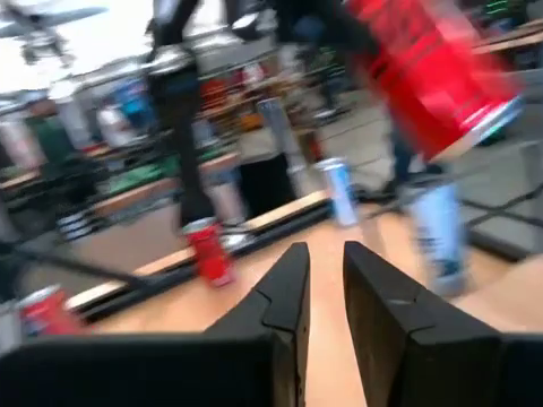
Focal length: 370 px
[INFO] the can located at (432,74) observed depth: 0.217 m
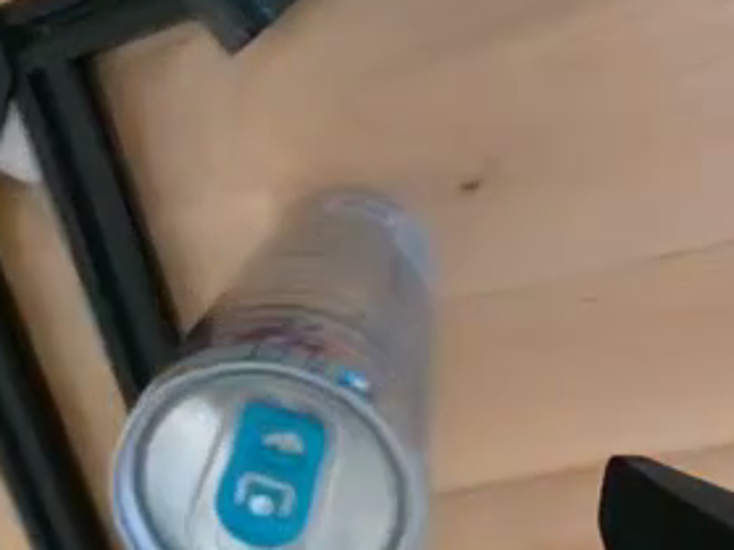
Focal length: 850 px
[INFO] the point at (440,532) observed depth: 0.287 m
